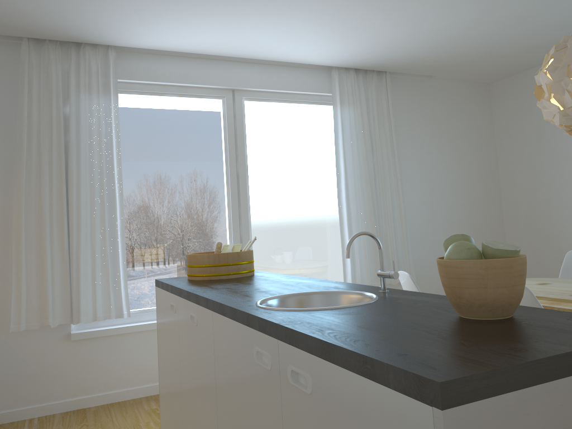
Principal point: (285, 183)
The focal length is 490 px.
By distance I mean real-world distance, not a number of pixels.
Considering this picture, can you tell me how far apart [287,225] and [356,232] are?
64 centimetres

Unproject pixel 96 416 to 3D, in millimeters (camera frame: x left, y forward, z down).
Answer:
(1296, 3388, 1597)

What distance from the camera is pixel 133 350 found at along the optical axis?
376 centimetres

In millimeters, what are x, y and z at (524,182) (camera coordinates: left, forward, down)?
(-2530, 5250, -4)

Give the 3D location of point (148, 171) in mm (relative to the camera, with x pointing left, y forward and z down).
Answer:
(1127, 4048, -99)

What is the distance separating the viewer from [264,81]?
4473 mm

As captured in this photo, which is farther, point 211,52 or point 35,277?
point 211,52

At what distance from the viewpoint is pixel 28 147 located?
3.57 metres

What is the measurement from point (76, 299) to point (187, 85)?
1.91 meters

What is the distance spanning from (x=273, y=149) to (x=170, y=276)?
1.44 meters

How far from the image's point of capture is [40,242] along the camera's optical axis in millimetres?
3507

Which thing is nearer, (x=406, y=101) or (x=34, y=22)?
(x=34, y=22)

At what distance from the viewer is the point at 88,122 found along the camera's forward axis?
148 inches

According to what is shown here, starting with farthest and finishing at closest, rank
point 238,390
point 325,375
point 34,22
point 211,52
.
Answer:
point 211,52
point 34,22
point 238,390
point 325,375

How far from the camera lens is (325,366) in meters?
1.03

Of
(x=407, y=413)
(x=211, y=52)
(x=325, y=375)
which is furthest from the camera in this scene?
(x=211, y=52)

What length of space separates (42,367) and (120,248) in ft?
3.18

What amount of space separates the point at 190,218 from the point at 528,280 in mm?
2634

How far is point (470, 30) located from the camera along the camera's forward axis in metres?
4.00

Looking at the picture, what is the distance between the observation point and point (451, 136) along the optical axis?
17.4 feet

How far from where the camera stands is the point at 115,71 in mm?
3918

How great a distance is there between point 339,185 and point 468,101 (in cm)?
196

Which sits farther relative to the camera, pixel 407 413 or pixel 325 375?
pixel 325 375
